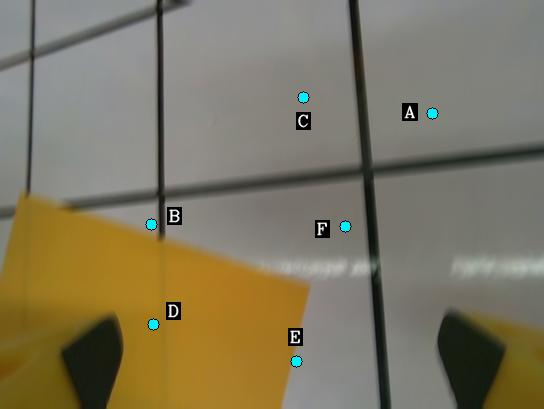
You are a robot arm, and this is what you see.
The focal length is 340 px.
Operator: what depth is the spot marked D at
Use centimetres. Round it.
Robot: 16 cm
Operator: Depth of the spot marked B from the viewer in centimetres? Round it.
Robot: 17 cm
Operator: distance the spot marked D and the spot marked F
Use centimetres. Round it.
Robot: 10 cm
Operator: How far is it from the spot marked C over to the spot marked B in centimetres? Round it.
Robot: 10 cm
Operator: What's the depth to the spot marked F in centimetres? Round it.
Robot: 13 cm
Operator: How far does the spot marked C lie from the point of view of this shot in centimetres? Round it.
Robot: 14 cm
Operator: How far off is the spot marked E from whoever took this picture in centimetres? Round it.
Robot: 14 cm
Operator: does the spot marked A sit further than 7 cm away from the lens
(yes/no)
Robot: yes
